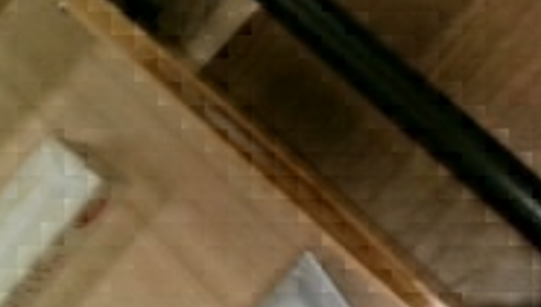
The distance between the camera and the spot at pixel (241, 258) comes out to 40.2 centimeters.
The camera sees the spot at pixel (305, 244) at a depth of 39.5 centimeters.
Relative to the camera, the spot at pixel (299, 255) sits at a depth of 39.5 centimeters.
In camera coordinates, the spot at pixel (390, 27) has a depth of 40.2 centimeters.
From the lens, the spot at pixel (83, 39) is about 42.7 centimeters away.
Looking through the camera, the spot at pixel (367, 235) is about 31.1 centimeters away.
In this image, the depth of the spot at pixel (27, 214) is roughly 39.1 centimeters.
